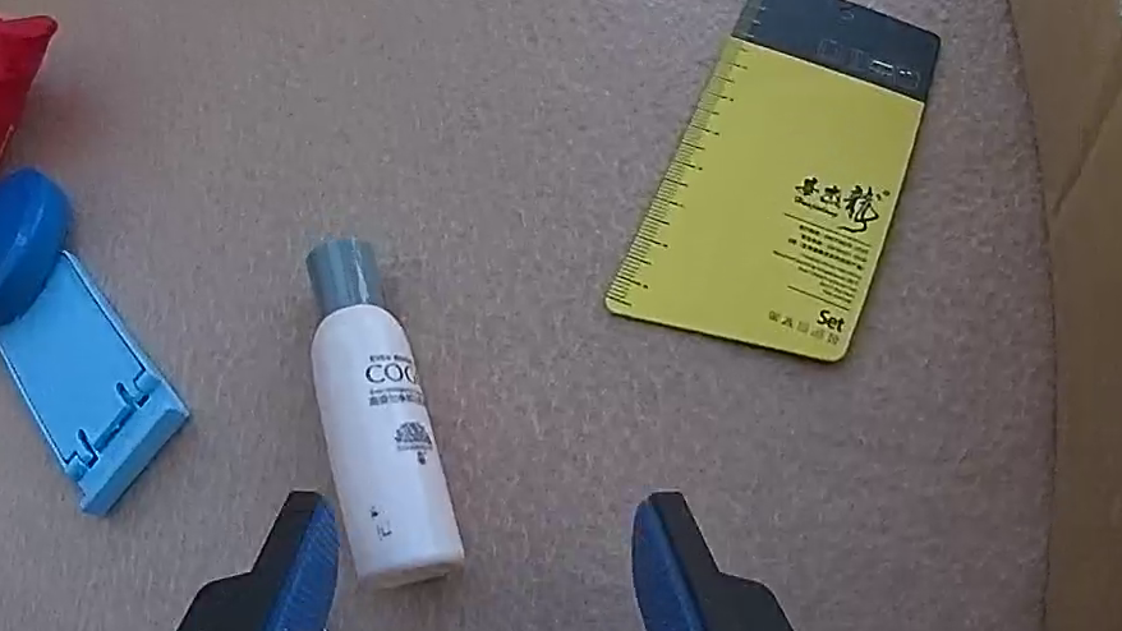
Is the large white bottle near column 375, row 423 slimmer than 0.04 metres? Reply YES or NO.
YES
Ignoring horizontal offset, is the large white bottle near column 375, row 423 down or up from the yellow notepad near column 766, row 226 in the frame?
down
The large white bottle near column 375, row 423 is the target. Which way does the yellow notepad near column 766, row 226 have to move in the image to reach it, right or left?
left
